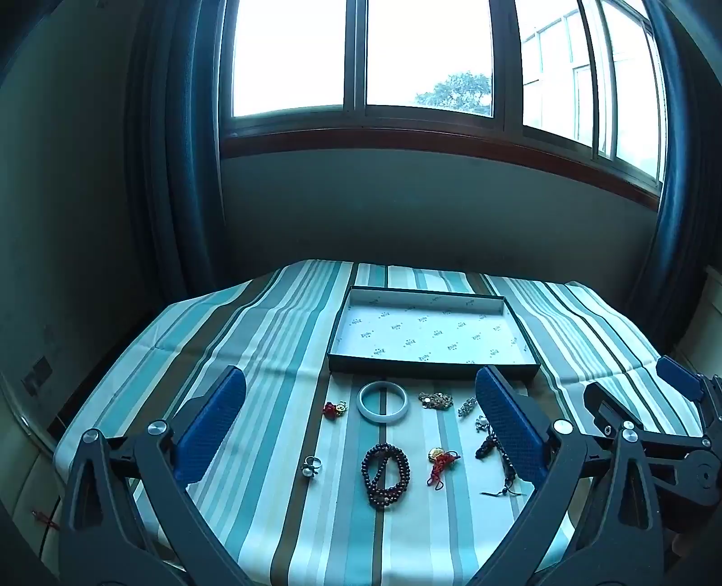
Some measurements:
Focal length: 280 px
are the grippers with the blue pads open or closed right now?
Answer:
They look open, with the blue-padded fingers spread wide apart.
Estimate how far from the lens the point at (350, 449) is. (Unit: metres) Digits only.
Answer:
0.290
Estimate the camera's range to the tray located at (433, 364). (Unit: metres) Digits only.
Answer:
0.373
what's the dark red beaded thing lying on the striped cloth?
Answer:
It looks like a beaded bracelet or necklace, coiled up.
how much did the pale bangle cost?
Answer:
Can't tell from the photo.
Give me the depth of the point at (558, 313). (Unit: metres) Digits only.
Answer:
0.557
